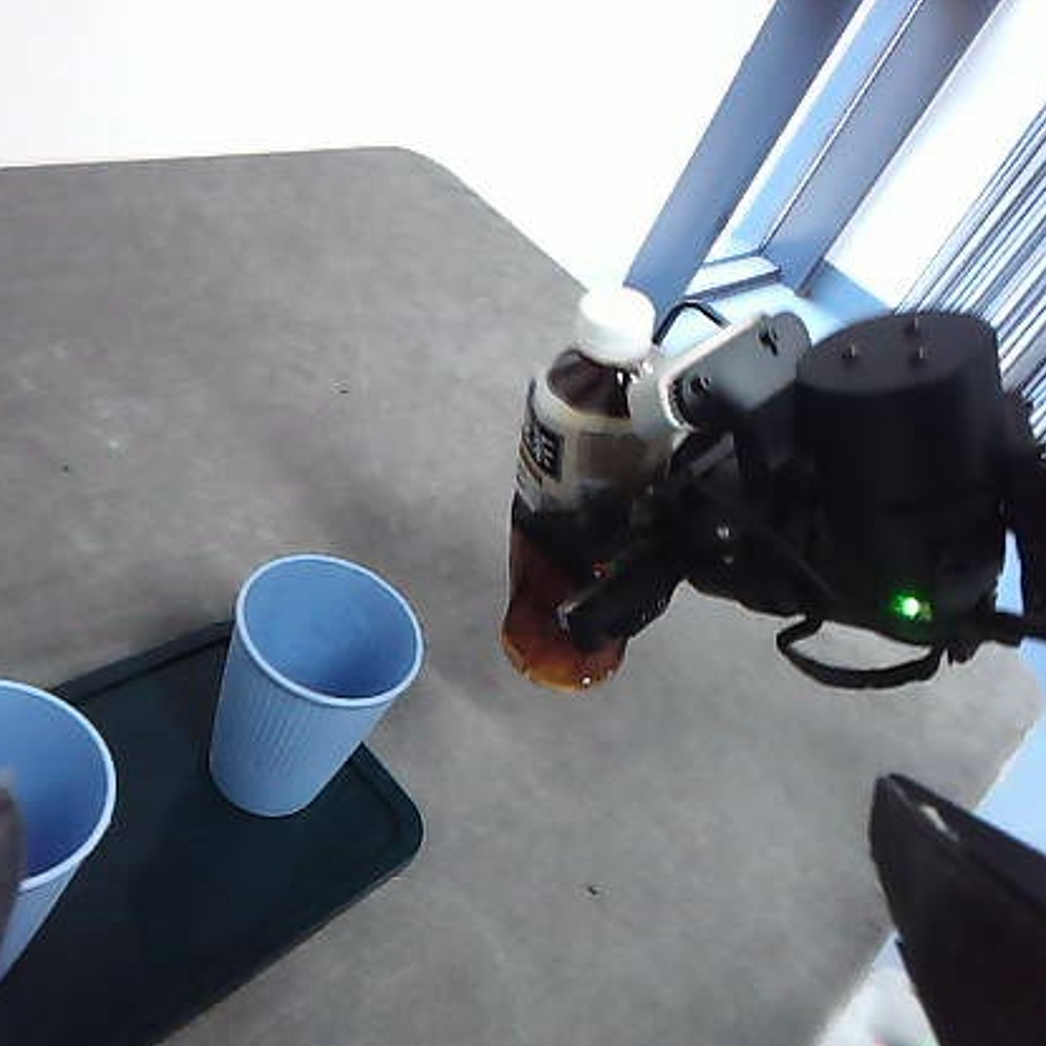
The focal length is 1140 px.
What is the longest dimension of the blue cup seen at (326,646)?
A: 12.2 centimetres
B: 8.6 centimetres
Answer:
A
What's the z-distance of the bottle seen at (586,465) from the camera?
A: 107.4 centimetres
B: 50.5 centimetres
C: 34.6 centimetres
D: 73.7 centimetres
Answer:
B
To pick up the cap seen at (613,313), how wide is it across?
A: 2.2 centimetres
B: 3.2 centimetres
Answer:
B
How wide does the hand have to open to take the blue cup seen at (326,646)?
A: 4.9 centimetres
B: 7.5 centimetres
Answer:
B
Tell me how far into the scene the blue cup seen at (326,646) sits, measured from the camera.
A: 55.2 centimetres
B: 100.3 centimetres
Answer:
A
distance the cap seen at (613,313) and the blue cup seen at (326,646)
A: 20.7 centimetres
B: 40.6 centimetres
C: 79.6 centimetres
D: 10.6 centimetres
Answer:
A
